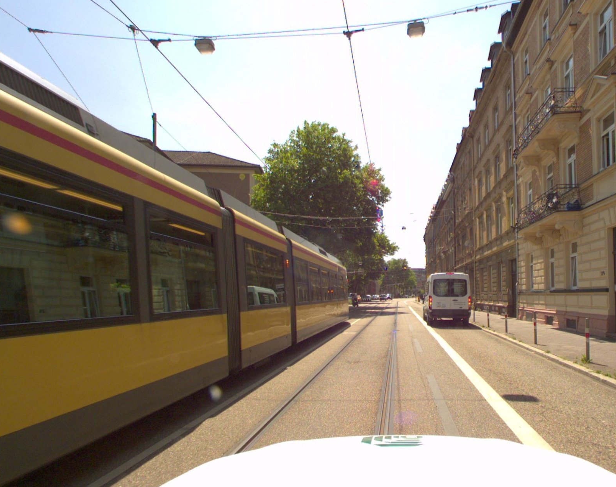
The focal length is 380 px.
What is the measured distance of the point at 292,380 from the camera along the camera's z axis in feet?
22.2

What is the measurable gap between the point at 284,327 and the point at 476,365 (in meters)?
4.42

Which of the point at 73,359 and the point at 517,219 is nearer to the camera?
the point at 73,359

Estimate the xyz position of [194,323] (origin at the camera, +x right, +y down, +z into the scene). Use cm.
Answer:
(-141, 106, 526)

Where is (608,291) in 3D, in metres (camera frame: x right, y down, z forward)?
(9.12, 1.34, 9.76)

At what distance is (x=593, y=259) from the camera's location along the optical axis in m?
10.8

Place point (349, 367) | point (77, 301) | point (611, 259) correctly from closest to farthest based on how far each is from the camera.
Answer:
point (77, 301) < point (349, 367) < point (611, 259)

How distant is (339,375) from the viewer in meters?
7.08

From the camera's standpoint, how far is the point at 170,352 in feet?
15.4

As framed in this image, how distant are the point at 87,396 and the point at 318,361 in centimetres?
575

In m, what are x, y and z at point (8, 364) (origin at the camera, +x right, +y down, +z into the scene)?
(-1.99, 0.84, 2.98)

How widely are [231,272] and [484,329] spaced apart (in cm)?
1200

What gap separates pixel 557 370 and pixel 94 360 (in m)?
7.43

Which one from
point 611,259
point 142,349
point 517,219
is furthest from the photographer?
point 517,219

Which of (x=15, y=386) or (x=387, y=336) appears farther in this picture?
(x=387, y=336)

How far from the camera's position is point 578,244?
38.6 ft

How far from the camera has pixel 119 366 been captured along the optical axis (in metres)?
3.92

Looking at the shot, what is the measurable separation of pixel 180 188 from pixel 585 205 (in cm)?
1251

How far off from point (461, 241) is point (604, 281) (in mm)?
26724

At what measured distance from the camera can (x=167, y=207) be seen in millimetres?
5036

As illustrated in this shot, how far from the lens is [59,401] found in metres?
3.28

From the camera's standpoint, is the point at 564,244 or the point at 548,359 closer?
the point at 548,359

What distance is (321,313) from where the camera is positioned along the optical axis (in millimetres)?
12965
